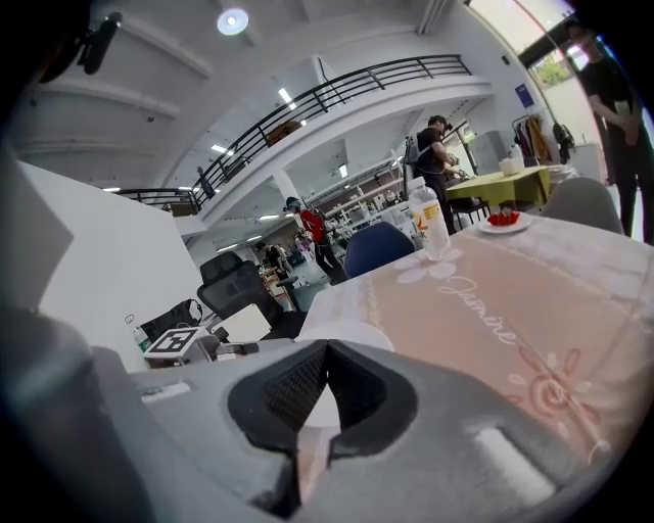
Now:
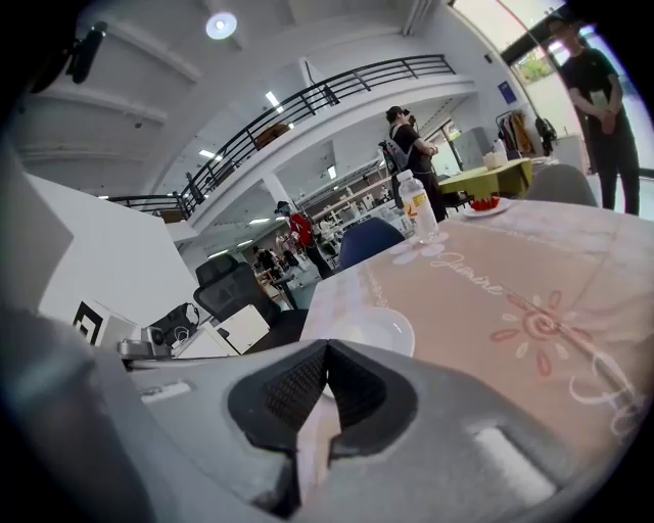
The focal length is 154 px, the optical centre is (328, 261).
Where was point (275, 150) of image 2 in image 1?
[286, 147]
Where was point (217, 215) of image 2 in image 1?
[226, 210]
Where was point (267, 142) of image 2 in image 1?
[278, 139]
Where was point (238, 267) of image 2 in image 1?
[243, 265]
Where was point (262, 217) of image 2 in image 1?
[271, 213]
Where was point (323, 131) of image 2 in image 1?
[335, 129]
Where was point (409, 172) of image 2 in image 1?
[421, 179]
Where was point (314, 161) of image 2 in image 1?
[325, 160]
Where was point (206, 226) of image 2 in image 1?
[216, 220]
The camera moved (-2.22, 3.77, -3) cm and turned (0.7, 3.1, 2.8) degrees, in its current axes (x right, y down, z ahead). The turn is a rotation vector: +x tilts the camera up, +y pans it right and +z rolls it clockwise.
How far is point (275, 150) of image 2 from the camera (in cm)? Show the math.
Match in image 1: (286, 147)
Lens distortion: too large to triangulate
Depth by eye ≈ 238.5 cm
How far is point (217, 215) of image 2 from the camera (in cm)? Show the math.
Match in image 1: (226, 210)
Lens distortion: too large to triangulate
Depth by eye ≈ 288.0 cm
